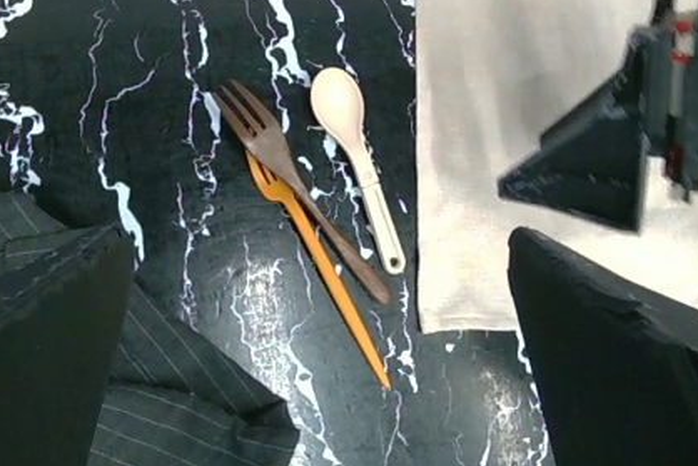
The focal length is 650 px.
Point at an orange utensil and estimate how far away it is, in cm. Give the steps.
Location: (273, 187)
Endpoints: (254, 157), (385, 365)
Apparent span = √((385 − 254)² + (365 − 157)²) = 246 px
Actual span ≈ 15.1 cm
Depth = focal length × actual span / apparent span = 650 × 15.1 / 246 = 39.9 cm
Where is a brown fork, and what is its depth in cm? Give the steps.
Location: (247, 116)
Endpoints: (226, 87), (387, 301)
Apparent span = √((387 − 226)² + (301 − 87)²) = 268 px
Actual span ≈ 16.2 cm
Depth = focal length × actual span / apparent span = 650 × 16.2 / 268 = 39.3 cm
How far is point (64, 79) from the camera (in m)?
0.364
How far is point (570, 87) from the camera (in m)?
0.471
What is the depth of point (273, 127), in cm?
37.8
